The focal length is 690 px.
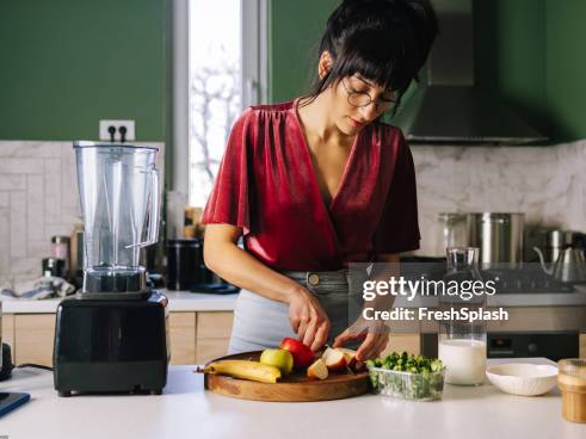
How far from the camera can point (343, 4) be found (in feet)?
5.14

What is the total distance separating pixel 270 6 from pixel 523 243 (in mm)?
1679

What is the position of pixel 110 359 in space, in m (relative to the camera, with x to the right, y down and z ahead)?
(-0.35, 0.27, 1.32)

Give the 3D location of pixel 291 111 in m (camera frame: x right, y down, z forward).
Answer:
(0.00, -0.27, 1.75)

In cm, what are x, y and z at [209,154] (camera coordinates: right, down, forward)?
(-42, -33, 348)

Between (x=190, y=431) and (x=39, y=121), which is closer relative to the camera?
(x=190, y=431)

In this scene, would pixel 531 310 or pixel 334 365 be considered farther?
pixel 531 310

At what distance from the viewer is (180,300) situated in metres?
2.69

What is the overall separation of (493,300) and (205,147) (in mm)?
1566

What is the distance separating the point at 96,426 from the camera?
1.14 metres

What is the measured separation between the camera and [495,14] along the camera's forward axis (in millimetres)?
3502

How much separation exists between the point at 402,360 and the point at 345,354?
5.0 inches

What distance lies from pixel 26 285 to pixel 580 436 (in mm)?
2235

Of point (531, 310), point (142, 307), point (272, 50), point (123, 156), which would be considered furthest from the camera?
point (272, 50)

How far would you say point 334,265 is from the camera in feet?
5.67

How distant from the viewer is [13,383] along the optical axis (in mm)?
1433

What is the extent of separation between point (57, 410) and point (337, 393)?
510 mm

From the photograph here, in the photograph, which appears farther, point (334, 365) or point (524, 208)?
point (524, 208)

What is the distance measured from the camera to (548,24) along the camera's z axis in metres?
3.51

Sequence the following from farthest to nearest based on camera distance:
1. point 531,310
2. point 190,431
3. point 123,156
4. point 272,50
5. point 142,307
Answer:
point 272,50, point 531,310, point 123,156, point 142,307, point 190,431

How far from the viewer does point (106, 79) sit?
3.26 meters

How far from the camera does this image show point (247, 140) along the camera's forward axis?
169 cm

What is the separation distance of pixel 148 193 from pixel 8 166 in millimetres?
1846
